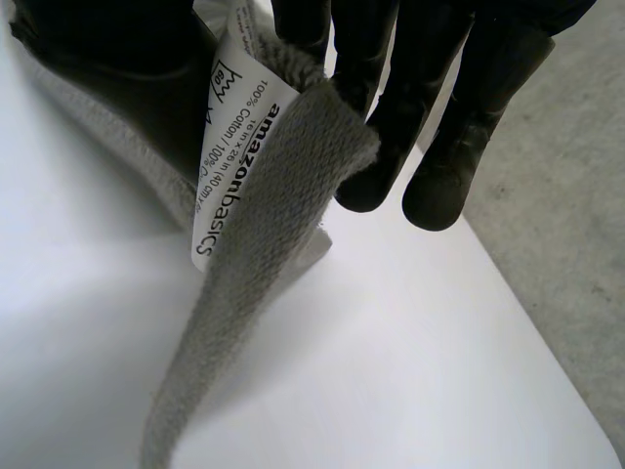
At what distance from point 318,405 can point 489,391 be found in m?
0.262

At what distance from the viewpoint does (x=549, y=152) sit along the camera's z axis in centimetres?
59.1

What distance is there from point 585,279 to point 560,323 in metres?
0.081

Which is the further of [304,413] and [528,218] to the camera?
[528,218]

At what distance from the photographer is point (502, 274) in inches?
25.67

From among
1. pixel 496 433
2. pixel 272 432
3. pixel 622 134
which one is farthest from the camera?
pixel 622 134

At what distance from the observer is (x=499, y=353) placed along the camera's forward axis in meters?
0.503

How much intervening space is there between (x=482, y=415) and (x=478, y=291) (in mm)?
205

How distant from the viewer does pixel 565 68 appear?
566 millimetres

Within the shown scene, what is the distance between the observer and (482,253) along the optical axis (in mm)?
648

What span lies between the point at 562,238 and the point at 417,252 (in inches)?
10.37

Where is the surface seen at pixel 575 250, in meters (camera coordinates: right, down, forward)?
(0.407, 0.030, 0.582)

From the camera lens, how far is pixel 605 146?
545 millimetres

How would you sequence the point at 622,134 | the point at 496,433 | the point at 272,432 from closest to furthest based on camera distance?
the point at 272,432 → the point at 496,433 → the point at 622,134

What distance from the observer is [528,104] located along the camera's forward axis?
1.976 ft

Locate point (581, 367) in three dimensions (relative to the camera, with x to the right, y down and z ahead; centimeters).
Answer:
(42.4, 21.2, 59.2)

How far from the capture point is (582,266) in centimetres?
57.8

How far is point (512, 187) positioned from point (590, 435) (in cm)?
38.1

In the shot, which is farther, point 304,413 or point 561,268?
point 561,268

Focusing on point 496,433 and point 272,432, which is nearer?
point 272,432

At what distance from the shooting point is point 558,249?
1.958 ft

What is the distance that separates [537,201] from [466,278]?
0.607 ft

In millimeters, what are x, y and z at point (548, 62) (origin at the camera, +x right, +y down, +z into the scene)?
(364, -258, 580)
